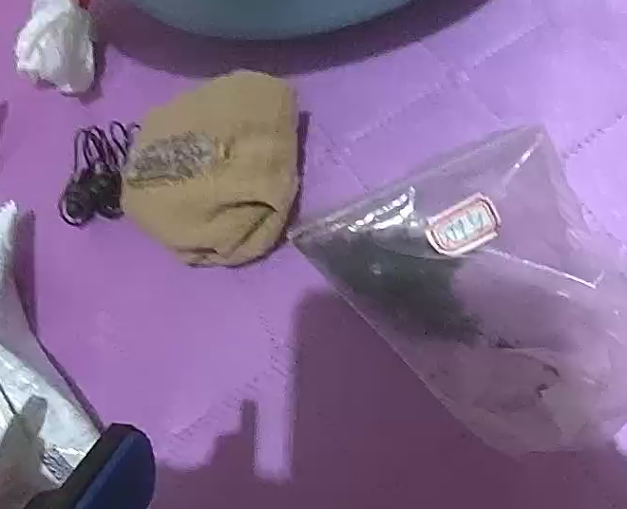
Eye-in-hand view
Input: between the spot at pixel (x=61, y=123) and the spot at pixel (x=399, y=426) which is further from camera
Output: The spot at pixel (x=61, y=123), I'd say.
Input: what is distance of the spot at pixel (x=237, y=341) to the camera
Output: Depth: 21.3 centimetres.
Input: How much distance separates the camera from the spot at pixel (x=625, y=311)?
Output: 18.1 centimetres, roughly.
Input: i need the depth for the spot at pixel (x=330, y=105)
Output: About 24.2 centimetres.
